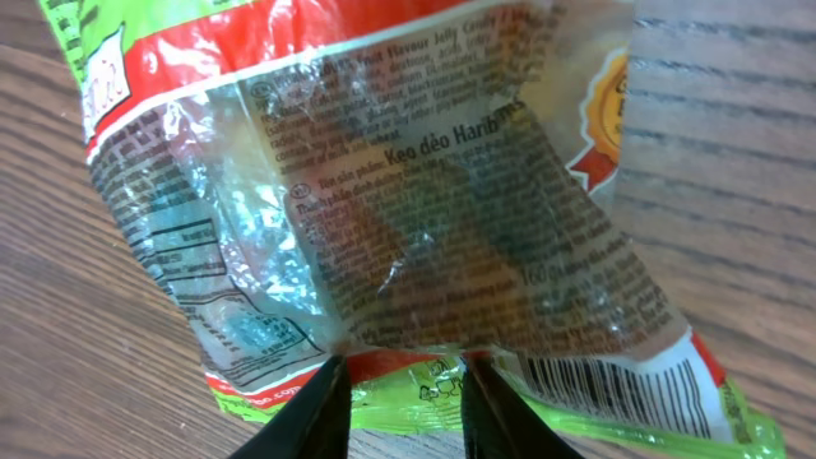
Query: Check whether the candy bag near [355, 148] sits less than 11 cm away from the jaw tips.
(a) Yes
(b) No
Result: a
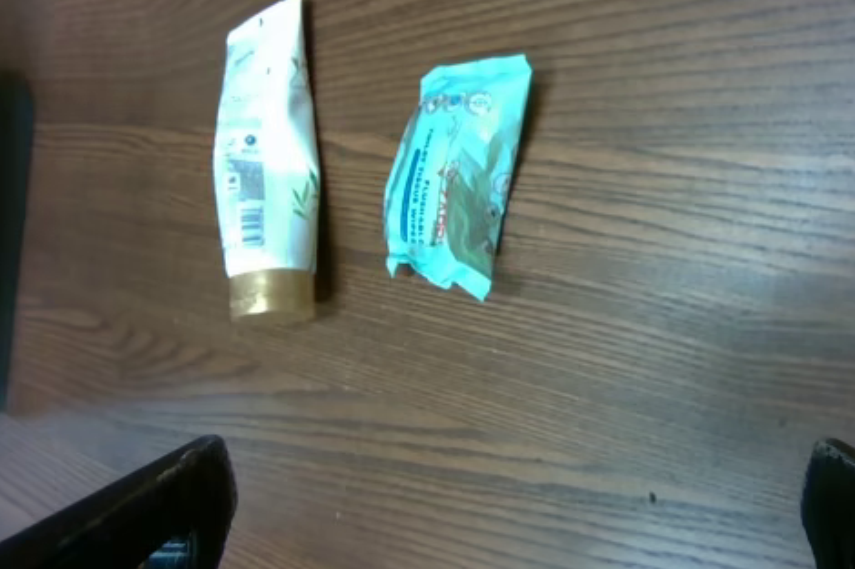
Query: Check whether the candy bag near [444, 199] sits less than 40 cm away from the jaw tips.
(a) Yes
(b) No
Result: a
